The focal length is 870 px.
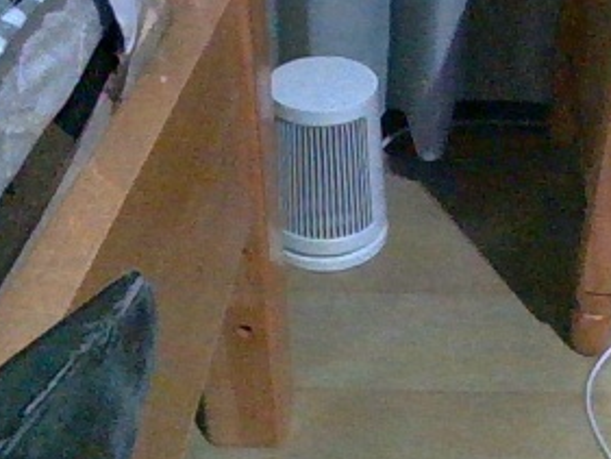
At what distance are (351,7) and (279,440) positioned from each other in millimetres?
430

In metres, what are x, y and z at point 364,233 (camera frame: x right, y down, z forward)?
(0.062, 0.004, 0.912)

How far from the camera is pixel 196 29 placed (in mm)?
430

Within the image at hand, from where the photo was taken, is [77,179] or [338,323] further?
[338,323]

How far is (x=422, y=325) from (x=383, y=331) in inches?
1.55

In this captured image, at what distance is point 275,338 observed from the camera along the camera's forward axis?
687mm

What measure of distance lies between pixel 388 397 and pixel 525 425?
4.85 inches

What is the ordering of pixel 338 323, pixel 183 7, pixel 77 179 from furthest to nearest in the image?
pixel 338 323
pixel 183 7
pixel 77 179

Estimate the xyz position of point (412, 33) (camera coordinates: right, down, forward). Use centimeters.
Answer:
(12.0, -22.0, 95.8)

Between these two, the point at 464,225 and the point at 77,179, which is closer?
the point at 77,179

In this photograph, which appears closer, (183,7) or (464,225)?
(183,7)

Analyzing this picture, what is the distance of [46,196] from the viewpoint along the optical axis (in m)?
0.32

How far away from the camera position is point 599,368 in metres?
0.79

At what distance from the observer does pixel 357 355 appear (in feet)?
2.73

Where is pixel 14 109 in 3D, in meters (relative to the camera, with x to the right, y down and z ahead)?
(-0.098, -0.041, 0.307)

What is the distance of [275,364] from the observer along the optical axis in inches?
27.55

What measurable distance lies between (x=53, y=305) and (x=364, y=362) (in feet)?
1.86

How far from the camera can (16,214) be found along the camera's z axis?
30.8cm

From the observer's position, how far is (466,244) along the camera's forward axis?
94.6 centimetres

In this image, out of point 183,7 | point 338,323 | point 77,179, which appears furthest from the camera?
point 338,323

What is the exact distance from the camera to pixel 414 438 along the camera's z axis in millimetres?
758

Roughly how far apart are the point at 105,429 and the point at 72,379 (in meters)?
0.01

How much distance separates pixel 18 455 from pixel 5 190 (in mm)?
244
